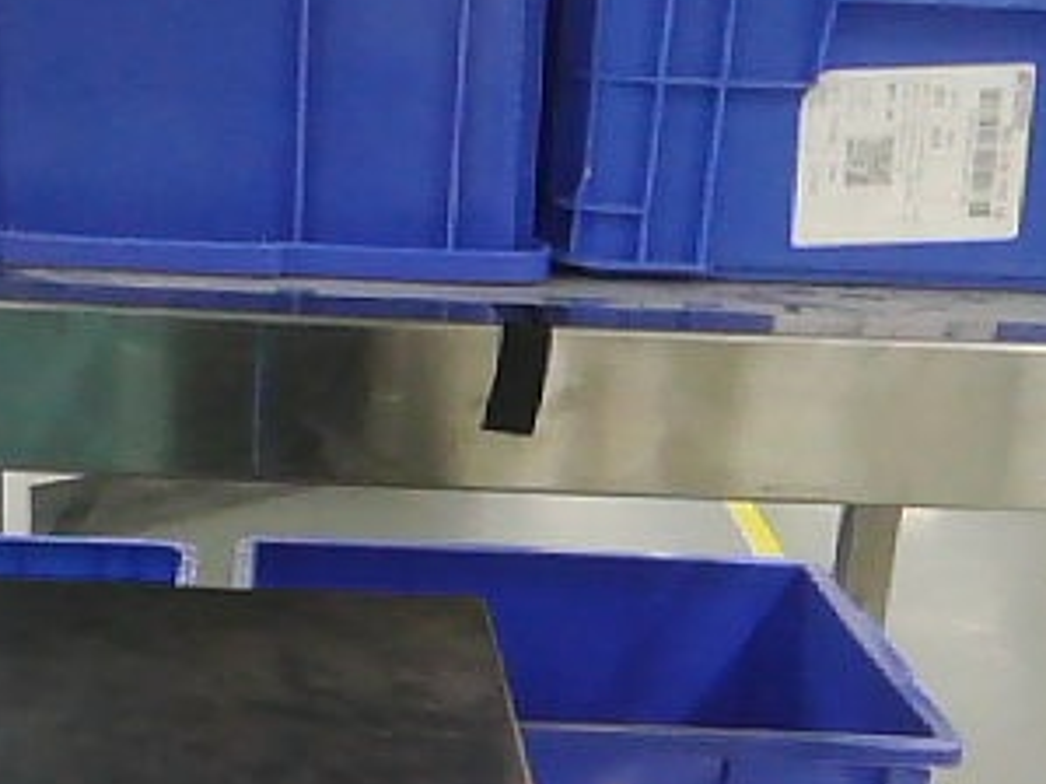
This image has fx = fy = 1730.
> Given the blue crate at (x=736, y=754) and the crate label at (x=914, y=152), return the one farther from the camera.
the blue crate
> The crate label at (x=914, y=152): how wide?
~9.7 cm
